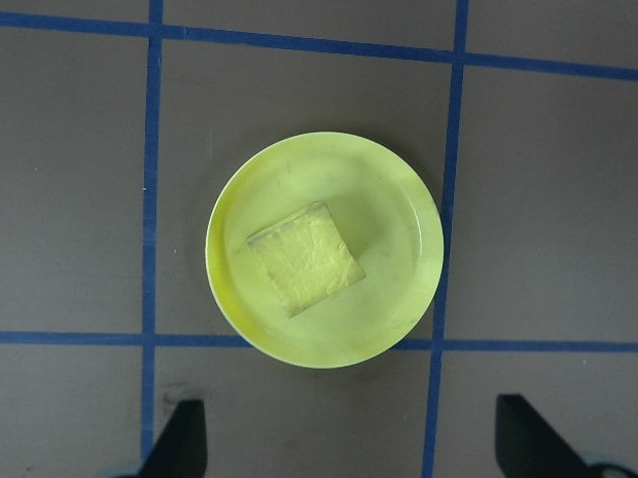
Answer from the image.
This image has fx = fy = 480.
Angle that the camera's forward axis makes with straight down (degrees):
10
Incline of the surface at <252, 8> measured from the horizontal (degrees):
0
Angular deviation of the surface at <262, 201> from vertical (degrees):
86
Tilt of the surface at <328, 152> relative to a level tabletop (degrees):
29
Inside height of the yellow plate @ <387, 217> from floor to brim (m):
0.015
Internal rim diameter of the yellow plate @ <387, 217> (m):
0.176
